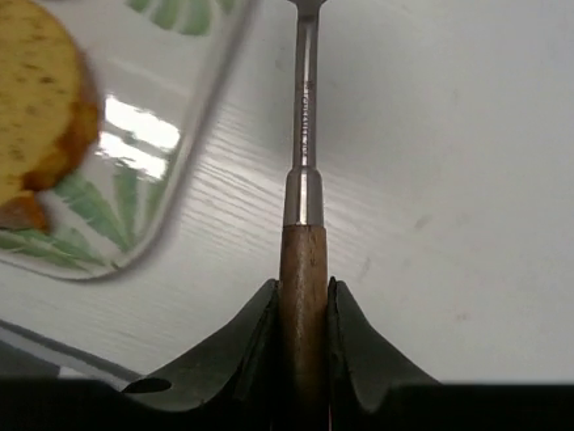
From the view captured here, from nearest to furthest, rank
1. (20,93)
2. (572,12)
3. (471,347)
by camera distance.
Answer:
1. (20,93)
2. (471,347)
3. (572,12)

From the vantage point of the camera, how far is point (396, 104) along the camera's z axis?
0.993 ft

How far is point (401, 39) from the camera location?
12.08 inches

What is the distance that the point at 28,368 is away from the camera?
0.905 ft

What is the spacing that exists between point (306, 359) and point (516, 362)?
0.751 ft

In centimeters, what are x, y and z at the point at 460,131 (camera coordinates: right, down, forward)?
(10.4, -5.0, 30.2)

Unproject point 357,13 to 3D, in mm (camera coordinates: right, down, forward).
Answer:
(42, -120, 308)

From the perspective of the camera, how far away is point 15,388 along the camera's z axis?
3.5 centimetres

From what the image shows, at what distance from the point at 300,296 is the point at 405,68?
22.7 cm

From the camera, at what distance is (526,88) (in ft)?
1.004

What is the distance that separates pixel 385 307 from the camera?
290 mm

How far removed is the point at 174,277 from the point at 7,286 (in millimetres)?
89

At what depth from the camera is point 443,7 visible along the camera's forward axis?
310 mm

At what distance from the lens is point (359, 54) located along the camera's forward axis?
30.5 centimetres

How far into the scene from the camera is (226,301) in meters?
0.288

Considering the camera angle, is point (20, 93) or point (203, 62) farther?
point (203, 62)

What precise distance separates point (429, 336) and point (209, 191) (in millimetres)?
151

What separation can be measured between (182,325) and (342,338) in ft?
0.667

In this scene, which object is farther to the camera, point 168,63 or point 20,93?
point 168,63

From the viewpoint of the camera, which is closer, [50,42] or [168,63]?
[50,42]

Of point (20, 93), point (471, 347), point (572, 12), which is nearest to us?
point (20, 93)

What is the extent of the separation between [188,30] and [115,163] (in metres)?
0.086

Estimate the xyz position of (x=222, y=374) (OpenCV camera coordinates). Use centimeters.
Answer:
(-1.0, 2.5, 8.2)
